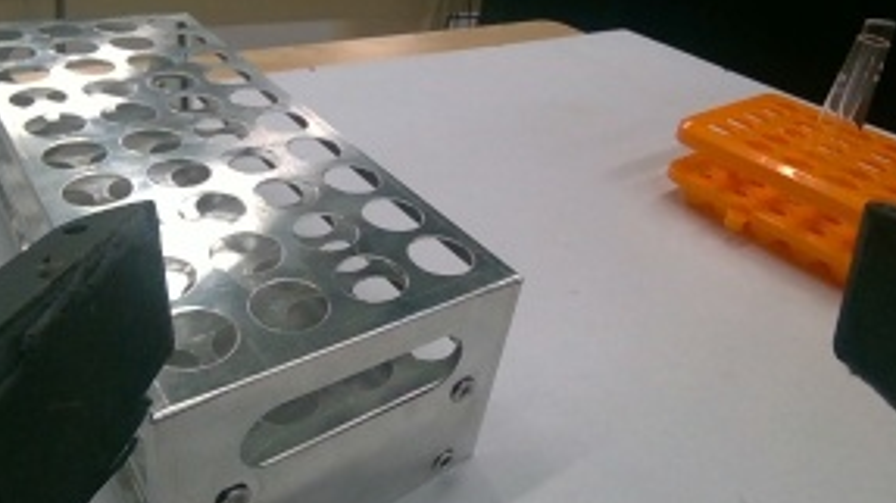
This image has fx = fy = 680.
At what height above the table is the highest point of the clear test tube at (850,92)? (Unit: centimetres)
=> ~11.4 cm
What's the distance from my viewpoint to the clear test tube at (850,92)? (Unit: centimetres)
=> ~37.9 cm
